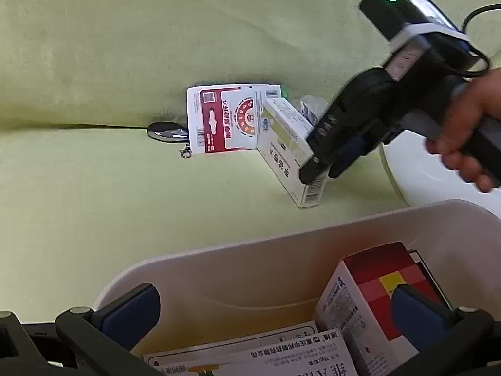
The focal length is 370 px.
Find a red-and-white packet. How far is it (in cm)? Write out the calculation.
Pixel: (223, 114)
Edge pixels: (233, 84), (237, 150)
Size in the image = sqrt((237 - 233)**2 + (150 - 84)**2) = 66 px
True size ~ 8.3 cm
Depth = focal length * true size / size in the image = 370 * 8.3 / 66 = 46.5 cm
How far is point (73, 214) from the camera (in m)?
0.343
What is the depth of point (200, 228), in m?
0.350
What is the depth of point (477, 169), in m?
0.224
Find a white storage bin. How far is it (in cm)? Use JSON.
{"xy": [221, 292], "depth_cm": 20.8}
